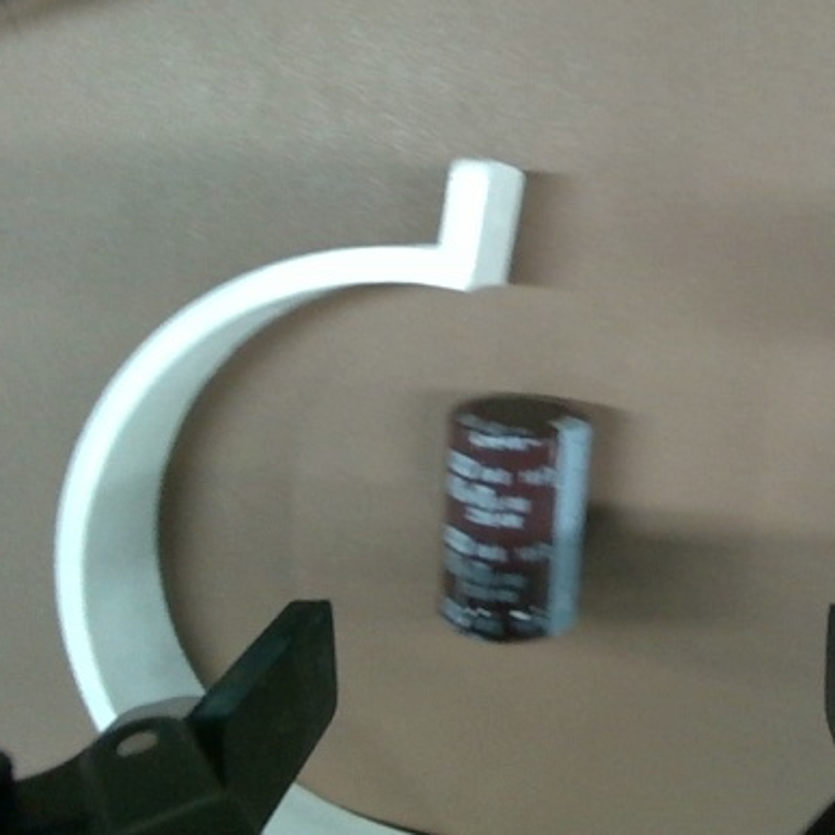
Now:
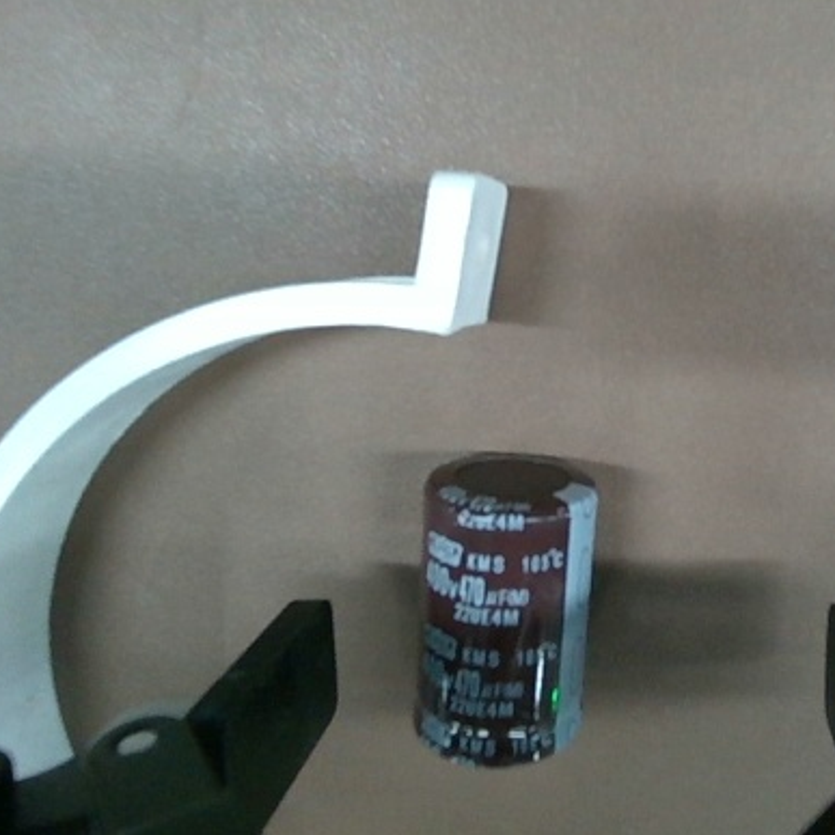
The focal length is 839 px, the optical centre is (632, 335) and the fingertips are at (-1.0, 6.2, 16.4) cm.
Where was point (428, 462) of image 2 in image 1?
[456, 399]
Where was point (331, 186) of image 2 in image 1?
[379, 170]
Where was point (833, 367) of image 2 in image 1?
[811, 336]
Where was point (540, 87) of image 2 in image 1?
[550, 89]
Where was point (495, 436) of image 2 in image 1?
[512, 380]
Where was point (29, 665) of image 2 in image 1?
[141, 555]
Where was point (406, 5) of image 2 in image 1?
[441, 20]
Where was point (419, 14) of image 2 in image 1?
[452, 27]
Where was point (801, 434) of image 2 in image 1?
[780, 391]
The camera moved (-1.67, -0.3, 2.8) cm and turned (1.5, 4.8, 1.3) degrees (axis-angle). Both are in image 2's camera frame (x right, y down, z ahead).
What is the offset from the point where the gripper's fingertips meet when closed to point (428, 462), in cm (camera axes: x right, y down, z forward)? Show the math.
Match in image 1: (456, 399)
Lens distortion: small
With the camera's turn undone = (456, 399) rotated by (-1.5, -4.8, -1.3) degrees = (382, 428)
Parallax in x = 382 - 428 = -46 px
Pixels from centre = 382 - 632 = -250 px
Depth = (focal length × move right - pixels from centre × move ahead) / parallax = (839 × (-1.67) - (-250) × 2.8) / (-46) = (-1401.13 - (-700)) / (-46) = -701.13 / (-46) = 15.2 cm
Right of the camera = (x - centre x) × depth / focal length = (428 - 632) × 15.2 / 839 = -3.7 cm
Down from the camera = (y - centre y) × depth / focal length = (462 - 335) × 15.2 / 839 = 2.3 cm
Offset = (right, down, depth) - fingertips = (-3.7, 2.3, 15.2) - (-1.0, 6.2, 16.4) = (-2.7, -3.9, -1.2) cm
If I closed now, would that point be between the fingertips? no
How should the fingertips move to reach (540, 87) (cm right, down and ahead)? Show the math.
Match in image 1: (550, 89)
Lens distortion: small
With the camera's turn undone = (550, 89) rotated by (-1.5, -4.8, -1.3) degrees = (474, 113)
Parallax in x = 474 - 540 = -66 px
Pixels from centre = 474 - 632 = -158 px
Depth = (focal length × move right - pixels from centre × move ahead) / parallax = (839 × (-1.67) - (-158) × 2.8) / (-66) = (-1401.13 - (-442.4)) / (-66) = -958.73 / (-66) = 14.5 cm
Right of the camera = (x - centre x) × depth / focal length = (540 - 632) × 14.5 / 839 = -1.6 cm
Down from the camera = (y - centre y) × depth / focal length = (87 - 335) × 14.5 / 839 = -4.3 cm
Offset = (right, down, depth) - fingertips = (-1.6, -4.3, 14.5) - (-1.0, 6.2, 16.4) = (-0.6, -10.5, -1.9) cm
If I closed now, would that point be between the fingertips? no
